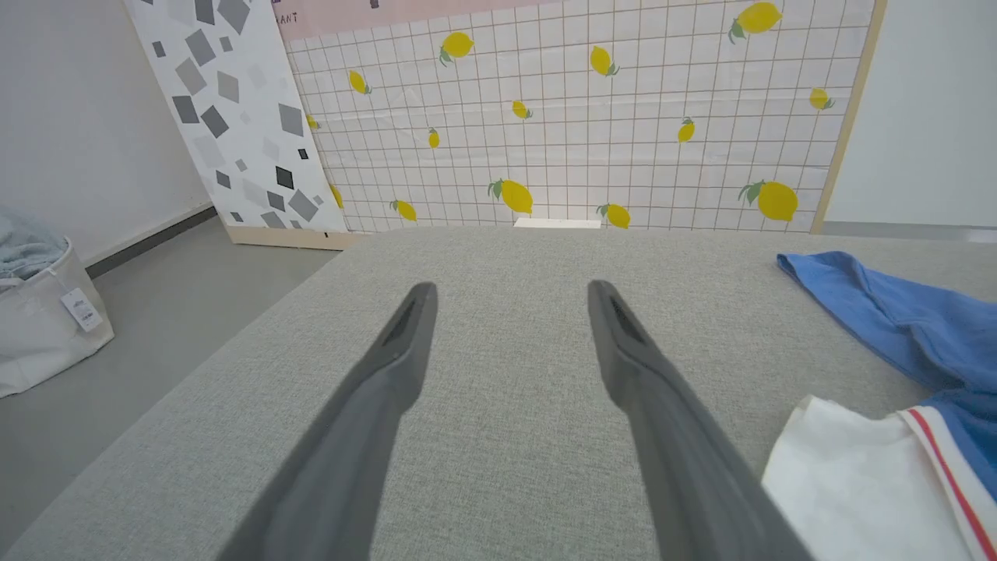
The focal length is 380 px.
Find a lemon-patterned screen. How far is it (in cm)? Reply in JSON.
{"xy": [583, 117], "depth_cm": 83.5}
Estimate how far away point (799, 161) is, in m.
0.755
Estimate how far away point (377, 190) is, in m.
1.103
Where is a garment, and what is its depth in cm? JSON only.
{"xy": [895, 326], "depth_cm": 23.4}
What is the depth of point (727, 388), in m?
0.225
